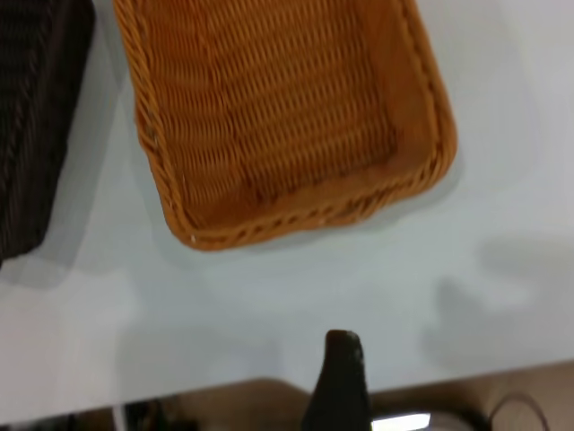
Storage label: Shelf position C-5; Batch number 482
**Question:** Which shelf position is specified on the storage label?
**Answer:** The specified shelf position is C-5.

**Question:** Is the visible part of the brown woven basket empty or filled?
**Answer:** The visible part of the brown woven basket is empty.

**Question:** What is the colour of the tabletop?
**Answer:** The tabletop is white.

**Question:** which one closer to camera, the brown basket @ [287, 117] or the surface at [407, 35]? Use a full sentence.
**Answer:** The nearer to the camera, of the brown basket @ [287, 117] and the surface at [407, 35], is the surface at [407, 35].

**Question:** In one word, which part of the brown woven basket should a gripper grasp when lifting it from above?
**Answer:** Rim

